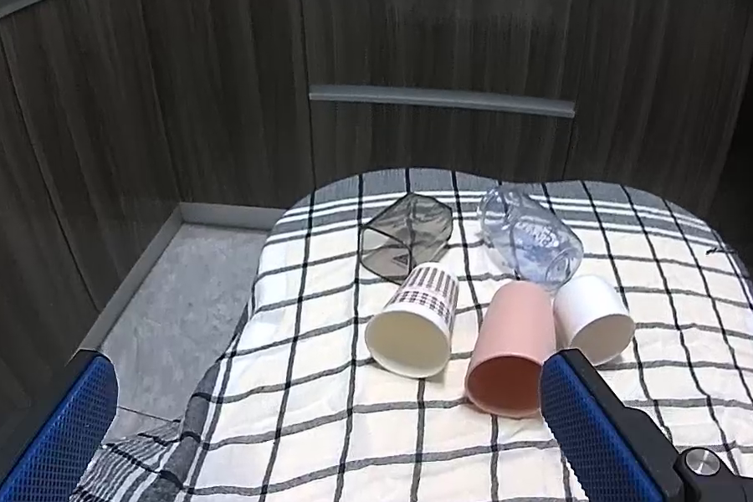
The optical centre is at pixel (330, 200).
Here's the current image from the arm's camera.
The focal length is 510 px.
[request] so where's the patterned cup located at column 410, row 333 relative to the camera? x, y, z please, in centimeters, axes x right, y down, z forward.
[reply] (6.8, 10.3, 41.3)
